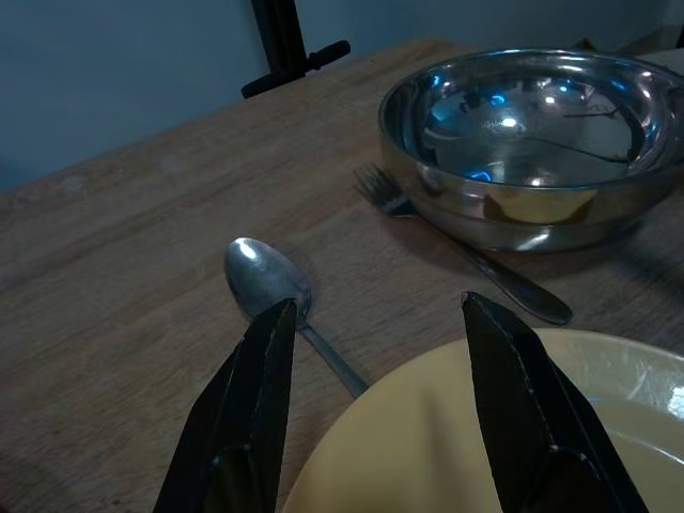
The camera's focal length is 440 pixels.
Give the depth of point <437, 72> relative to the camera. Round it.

28 cm

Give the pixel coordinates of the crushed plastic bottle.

I can't see the crushed plastic bottle here.

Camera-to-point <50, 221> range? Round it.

33 cm

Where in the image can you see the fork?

<528, 296>

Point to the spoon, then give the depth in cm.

<267, 284>, 23 cm

